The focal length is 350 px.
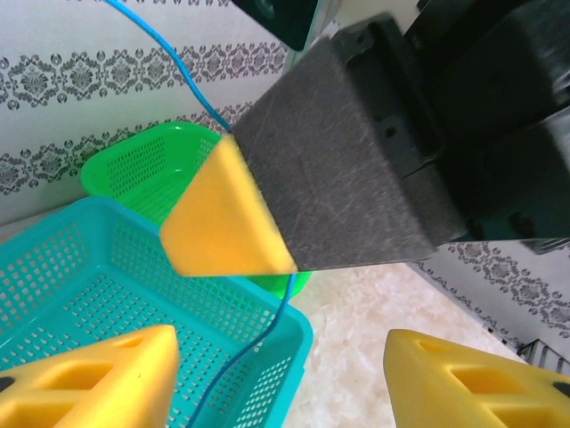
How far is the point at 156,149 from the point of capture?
2.108 feet

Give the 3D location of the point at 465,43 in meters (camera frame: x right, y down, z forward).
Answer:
(0.043, -0.040, 0.080)

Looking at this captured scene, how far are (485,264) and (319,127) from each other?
731mm

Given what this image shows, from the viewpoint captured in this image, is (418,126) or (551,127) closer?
(551,127)

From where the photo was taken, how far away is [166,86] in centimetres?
60.7

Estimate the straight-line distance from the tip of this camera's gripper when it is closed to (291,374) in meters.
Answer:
0.312

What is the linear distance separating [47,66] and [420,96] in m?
0.524

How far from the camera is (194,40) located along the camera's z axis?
58.6 cm

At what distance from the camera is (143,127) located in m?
0.627

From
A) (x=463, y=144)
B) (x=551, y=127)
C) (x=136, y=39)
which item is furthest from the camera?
(x=136, y=39)

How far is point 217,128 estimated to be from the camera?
0.773 meters

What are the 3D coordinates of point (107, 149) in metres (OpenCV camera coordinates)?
(-0.274, -0.108, 0.556)

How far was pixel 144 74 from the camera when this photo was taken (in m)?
0.561

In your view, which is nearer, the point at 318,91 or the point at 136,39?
the point at 318,91

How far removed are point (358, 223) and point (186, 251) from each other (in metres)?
0.045

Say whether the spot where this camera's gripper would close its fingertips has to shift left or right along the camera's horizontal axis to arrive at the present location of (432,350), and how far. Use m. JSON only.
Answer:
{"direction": "right", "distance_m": 0.034}

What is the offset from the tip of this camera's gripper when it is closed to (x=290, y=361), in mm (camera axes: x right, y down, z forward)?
(12, 128, 298)

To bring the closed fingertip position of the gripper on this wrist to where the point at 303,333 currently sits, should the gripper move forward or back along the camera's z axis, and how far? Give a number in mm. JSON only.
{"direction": "forward", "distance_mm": 320}

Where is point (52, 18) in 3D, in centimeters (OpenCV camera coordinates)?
(-27.6, -24.2, 42.3)

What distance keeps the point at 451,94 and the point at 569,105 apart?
0.083 ft

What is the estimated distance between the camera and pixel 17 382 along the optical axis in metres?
0.064

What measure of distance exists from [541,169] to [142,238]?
45.8 centimetres

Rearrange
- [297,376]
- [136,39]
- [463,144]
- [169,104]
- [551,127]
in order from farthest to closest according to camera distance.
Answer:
[169,104]
[136,39]
[297,376]
[463,144]
[551,127]

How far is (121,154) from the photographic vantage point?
22.52 inches

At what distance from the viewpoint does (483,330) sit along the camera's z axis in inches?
25.45

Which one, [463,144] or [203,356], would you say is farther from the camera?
[203,356]

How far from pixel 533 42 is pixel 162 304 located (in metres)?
0.507
